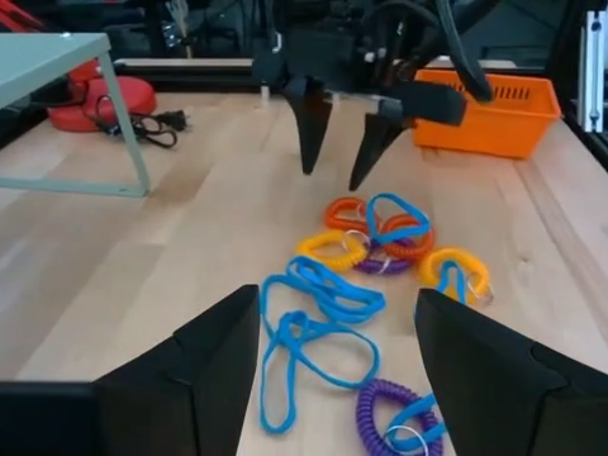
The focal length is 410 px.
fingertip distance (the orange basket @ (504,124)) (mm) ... 389
